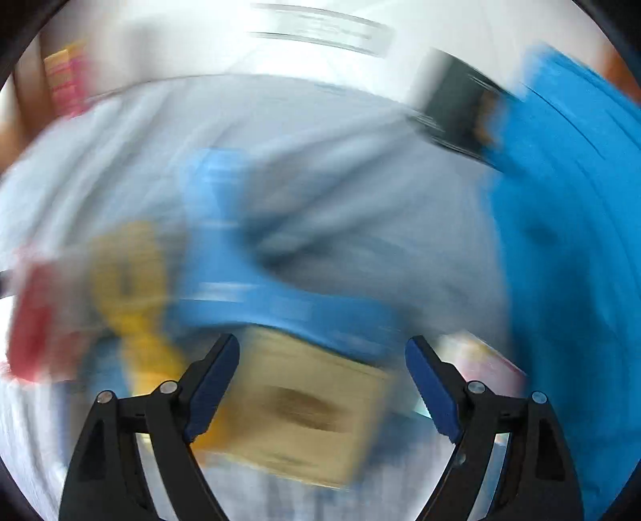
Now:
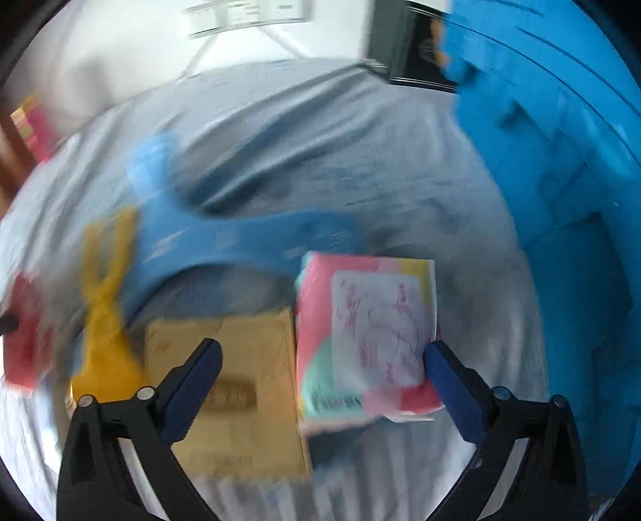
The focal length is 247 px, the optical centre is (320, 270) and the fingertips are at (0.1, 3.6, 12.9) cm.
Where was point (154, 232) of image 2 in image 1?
[206, 269]
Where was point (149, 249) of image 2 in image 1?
[199, 287]
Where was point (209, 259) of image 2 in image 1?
[265, 322]
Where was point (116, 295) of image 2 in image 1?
[161, 325]
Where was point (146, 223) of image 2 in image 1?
[196, 253]
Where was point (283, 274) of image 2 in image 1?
[332, 348]
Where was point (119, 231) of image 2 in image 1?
[156, 246]
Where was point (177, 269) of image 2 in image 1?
[231, 322]
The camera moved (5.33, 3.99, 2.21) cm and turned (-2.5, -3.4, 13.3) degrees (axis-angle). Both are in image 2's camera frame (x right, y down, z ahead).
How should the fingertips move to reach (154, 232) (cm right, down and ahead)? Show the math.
Match in image 1: (206, 269)
Lens distortion: too large to triangulate
Estimated depth ~ 16.1 cm
Right of the camera ~ -13.1 cm
Down from the camera ~ -3.1 cm
From the fingertips = (right, down, depth) - fingertips = (-13.1, -3.1, 16.1) - (0.1, 3.6, 12.9) = (-13.2, -6.7, 3.2) cm
Between the fingers? no
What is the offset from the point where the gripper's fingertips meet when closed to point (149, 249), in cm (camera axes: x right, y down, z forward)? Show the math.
Match in image 1: (199, 287)
Lens distortion: too large to triangulate
Estimated depth ~ 15.6 cm
Right of the camera ~ -13.1 cm
Down from the camera ~ -1.6 cm
From the fingertips = (right, down, depth) - fingertips = (-13.1, -1.6, 15.6) - (0.1, 3.6, 12.9) = (-13.2, -5.2, 2.7) cm
Between the fingers? no
